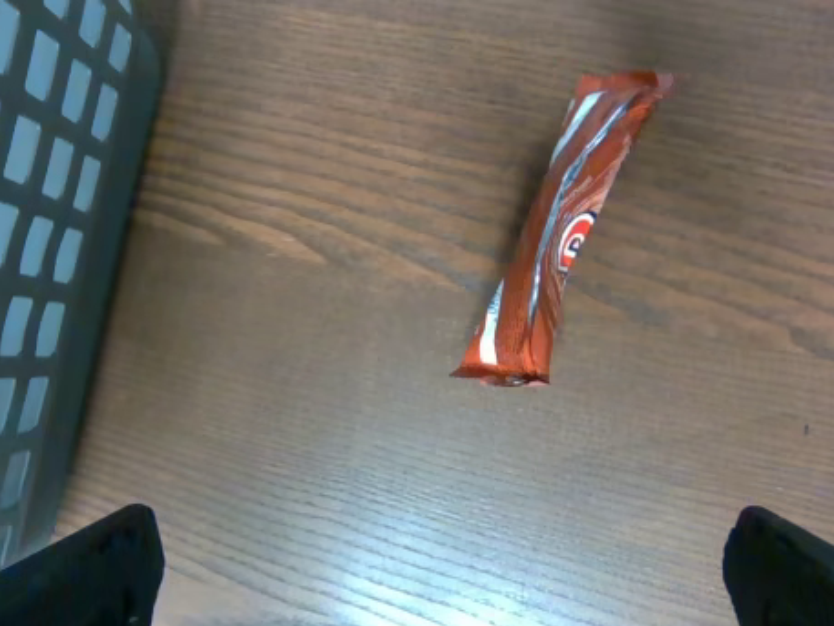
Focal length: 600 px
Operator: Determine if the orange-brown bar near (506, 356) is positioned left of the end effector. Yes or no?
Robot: no
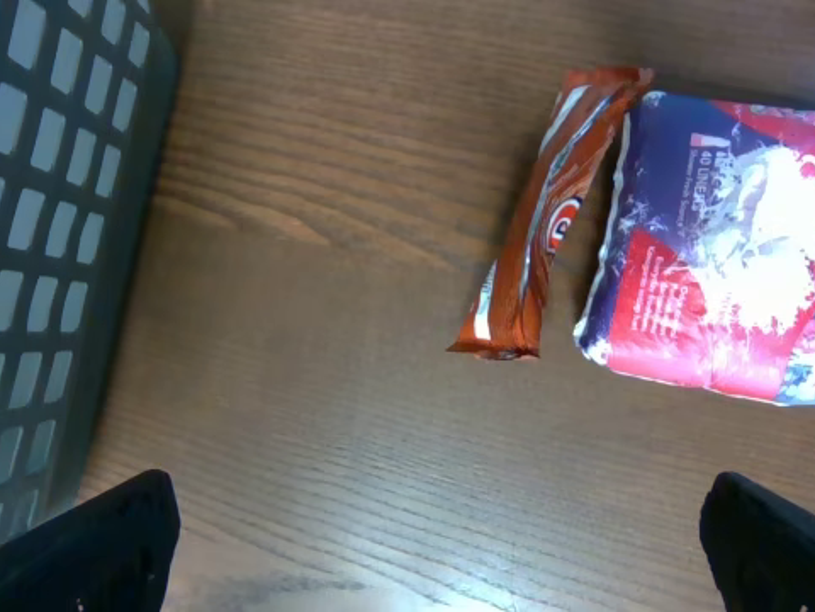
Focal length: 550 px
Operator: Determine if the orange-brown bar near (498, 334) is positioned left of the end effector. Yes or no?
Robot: no
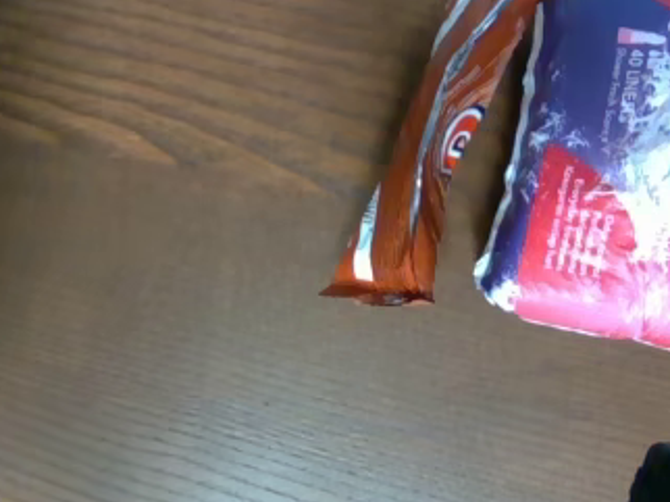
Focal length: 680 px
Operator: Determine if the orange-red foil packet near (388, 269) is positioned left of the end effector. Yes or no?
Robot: no
